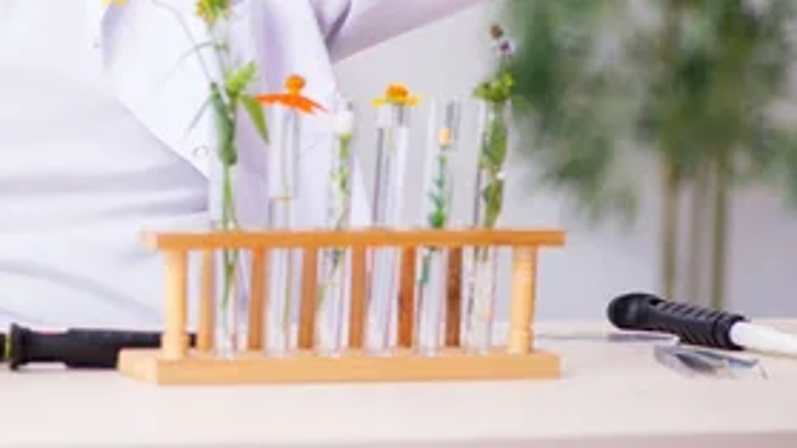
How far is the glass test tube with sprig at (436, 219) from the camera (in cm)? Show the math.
Endpoints: (446, 101), (427, 351)
Real size: about 15.4 cm
Apparent size = sqrt((446 - 427)^2 + (351 - 101)^2) = 251 px
Focal length: about 3830 px
Depth = focal length * real size / apparent size = 3830 * 15.4 / 251 = 235.0 cm
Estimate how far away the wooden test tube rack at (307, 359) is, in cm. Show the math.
Endpoints: (119, 359), (559, 359)
Real size: about 26.5 cm
Apparent size = 559 - 119 = 440 px
Depth = focal length * real size / apparent size = 3830 * 26.5 / 440 = 230.7 cm
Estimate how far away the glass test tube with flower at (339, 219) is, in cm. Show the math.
Endpoints: (342, 106), (330, 353)
Real size: about 15.0 cm
Apparent size = sqrt((342 - 330)^2 + (353 - 106)^2) = 247 px
Depth = focal length * real size / apparent size = 3830 * 15.0 / 247 = 232.6 cm
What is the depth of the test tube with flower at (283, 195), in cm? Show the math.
Endpoints: (287, 77), (294, 346)
Real size: about 16.3 cm
Apparent size = sqrt((294 - 287)^2 + (346 - 77)^2) = 269 px
Depth = focal length * real size / apparent size = 3830 * 16.3 / 269 = 232.1 cm
